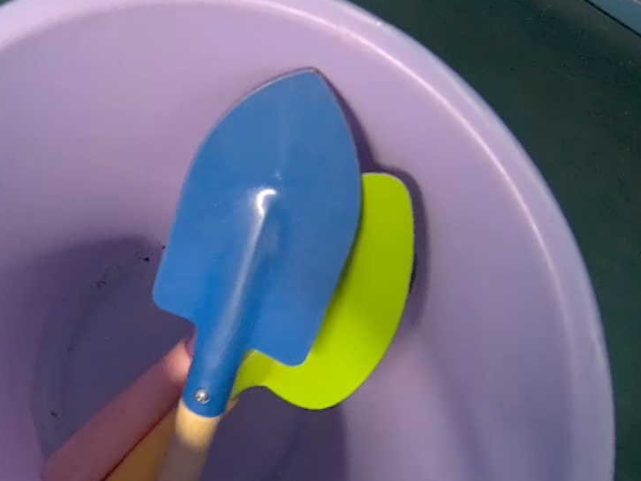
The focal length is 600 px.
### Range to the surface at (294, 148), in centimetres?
18.6 cm

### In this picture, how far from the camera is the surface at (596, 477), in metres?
0.161 m

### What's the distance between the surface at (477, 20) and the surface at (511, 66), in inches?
1.3 in

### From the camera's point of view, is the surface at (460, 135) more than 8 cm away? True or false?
true

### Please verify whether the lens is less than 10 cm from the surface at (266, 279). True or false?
false

